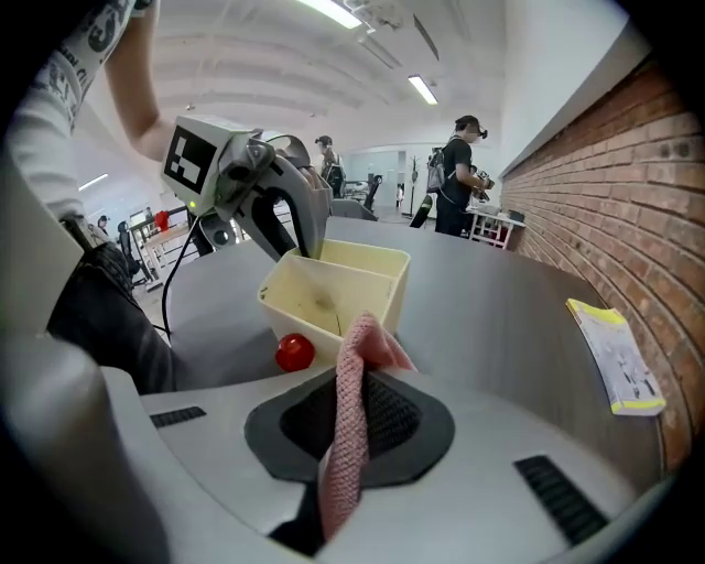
Q: Does the photo show a pink cloth?
A: yes
Q: The small red ball — depth?
A: 133 mm
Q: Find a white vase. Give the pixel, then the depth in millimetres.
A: no white vase in this image
Q: Which one is farther, camera-wise: the spot at pixel (x=339, y=205) or the box at (x=337, y=289)?
A: the spot at pixel (x=339, y=205)
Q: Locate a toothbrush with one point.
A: toothbrush not found
